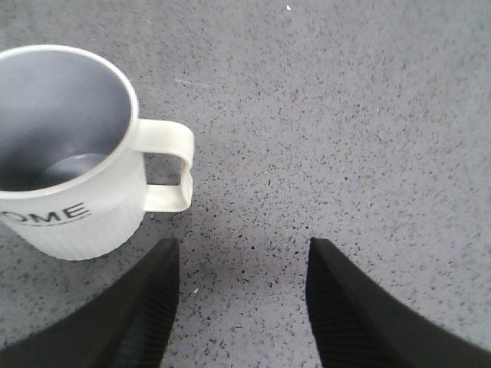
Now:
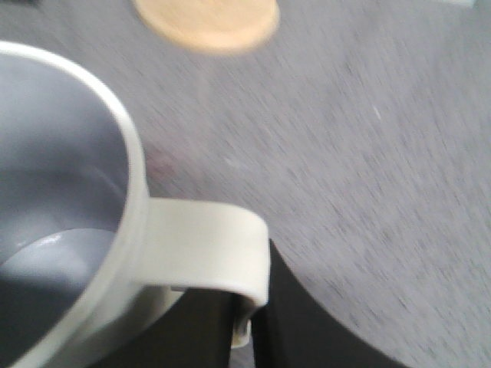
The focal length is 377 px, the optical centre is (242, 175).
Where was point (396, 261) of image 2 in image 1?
[301, 113]
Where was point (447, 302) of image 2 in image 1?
[339, 135]
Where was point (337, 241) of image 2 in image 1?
[256, 105]
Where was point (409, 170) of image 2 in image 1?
[313, 48]
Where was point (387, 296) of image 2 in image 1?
[295, 136]
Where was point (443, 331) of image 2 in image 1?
[335, 154]
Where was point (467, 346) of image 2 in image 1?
[353, 161]
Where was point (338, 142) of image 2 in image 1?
[254, 32]
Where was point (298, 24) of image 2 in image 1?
out of view
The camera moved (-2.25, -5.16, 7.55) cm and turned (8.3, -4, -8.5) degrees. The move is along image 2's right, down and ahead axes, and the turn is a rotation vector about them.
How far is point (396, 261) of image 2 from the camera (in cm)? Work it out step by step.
Match in image 1: (301, 113)
Lens distortion: small
With the camera's turn undone = (301, 113) rotated by (-8.3, 4, 8.5) degrees = (332, 179)
Parallax in y = 179 - 261 = -82 px
Pixels from centre = 179 - 175 = 4 px
Depth = (focal length * move down - pixels from centre * move ahead) / parallax = (377 * (-5.16) - 4 * 7.55) / (-82) = (-1945.32 - 30.2) / (-82) = -1975.52 / (-82) = 24.1 cm
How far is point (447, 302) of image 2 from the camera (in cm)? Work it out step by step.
Match in image 1: (339, 135)
Lens distortion: small
With the camera's turn undone = (339, 135) rotated by (-8.3, 4, 8.5) degrees = (368, 206)
Parallax in y = 206 - 302 = -96 px
Pixels from centre = 206 - 175 = 31 px
Depth = (focal length * move down - pixels from centre * move ahead) / parallax = (377 * (-5.16) - 31 * 7.55) / (-96) = (-1945.32 - 234.05) / (-96) = -2179.37 / (-96) = 22.7 cm
